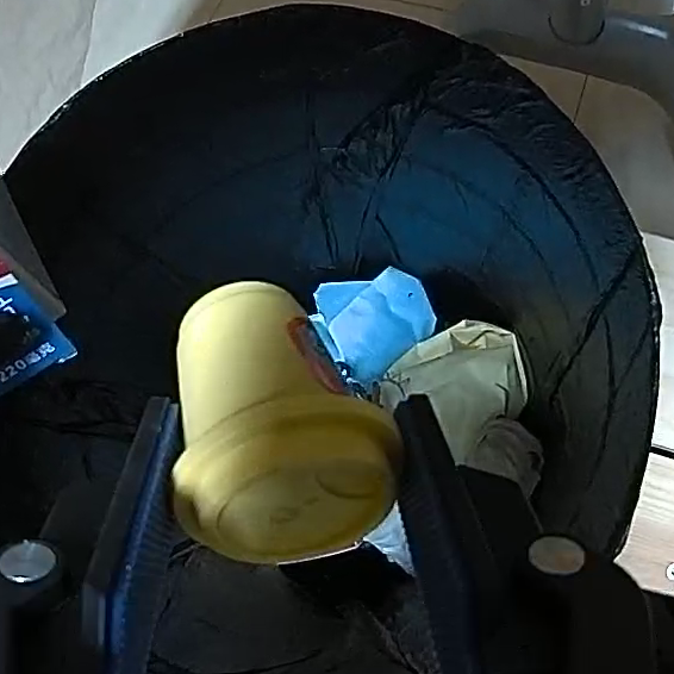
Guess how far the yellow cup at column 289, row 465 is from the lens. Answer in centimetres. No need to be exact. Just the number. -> 10
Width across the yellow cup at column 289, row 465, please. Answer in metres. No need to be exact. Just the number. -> 0.03
